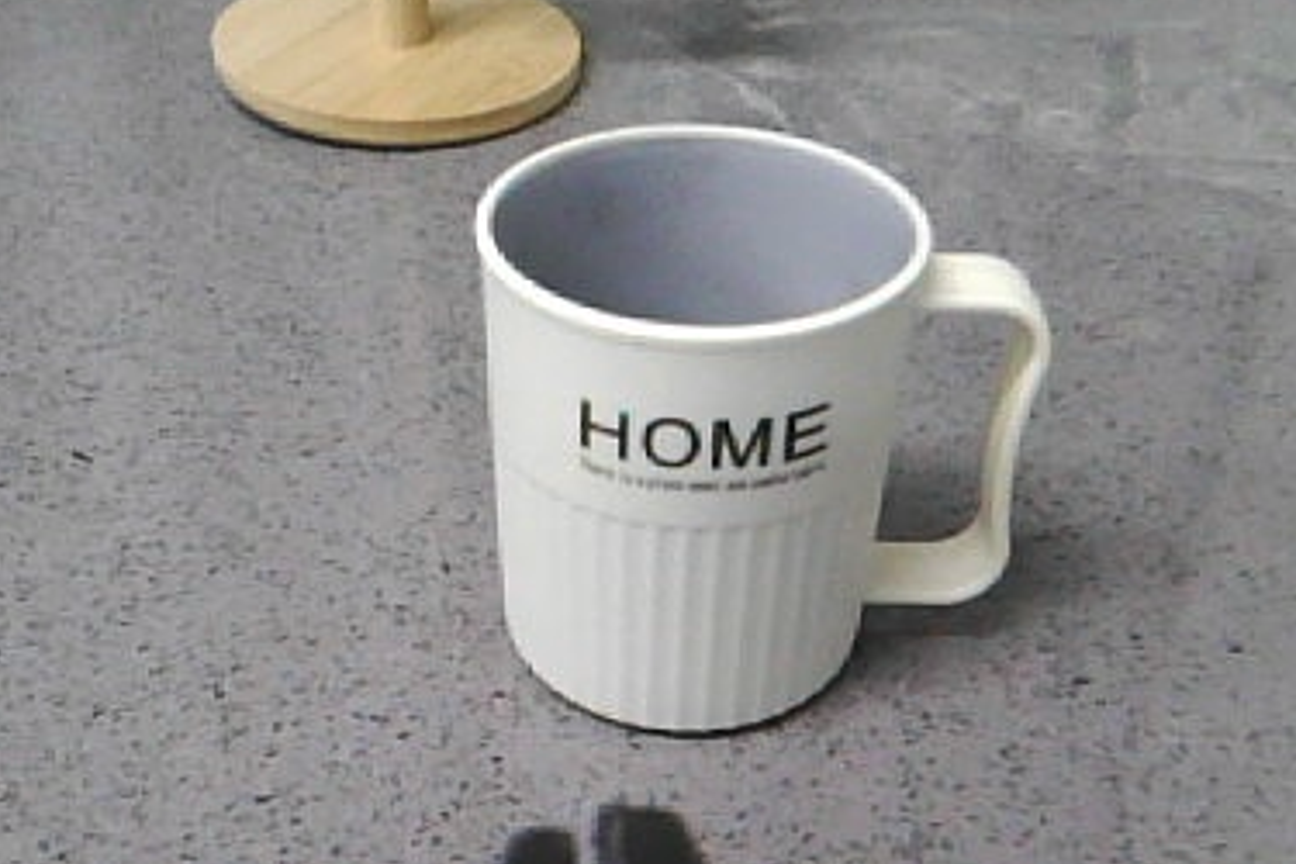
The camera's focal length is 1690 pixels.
Would you mind estimating how wide the cup near (710, 295) is? Roughly is fine.
10 cm

What distance separates the cup near (710, 295) from the camera? Roughly is fine.
34 cm

